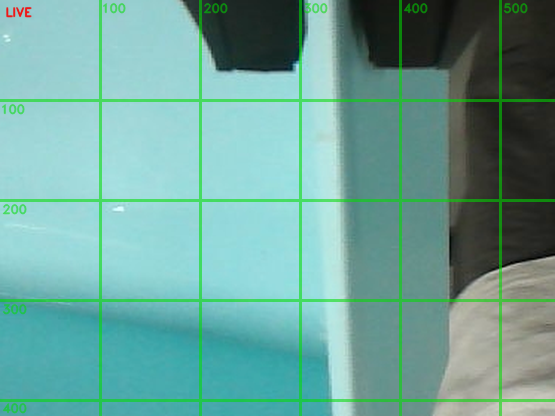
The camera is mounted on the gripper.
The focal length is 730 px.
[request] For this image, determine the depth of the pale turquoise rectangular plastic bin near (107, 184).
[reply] 240 millimetres
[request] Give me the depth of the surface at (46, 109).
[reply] 240 millimetres
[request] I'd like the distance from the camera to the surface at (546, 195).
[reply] 664 millimetres
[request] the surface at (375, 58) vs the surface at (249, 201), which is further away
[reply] the surface at (249, 201)
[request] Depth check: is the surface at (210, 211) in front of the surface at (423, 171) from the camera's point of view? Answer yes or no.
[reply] no
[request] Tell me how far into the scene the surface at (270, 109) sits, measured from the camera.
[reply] 198 millimetres
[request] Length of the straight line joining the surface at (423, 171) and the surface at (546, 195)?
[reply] 536 millimetres
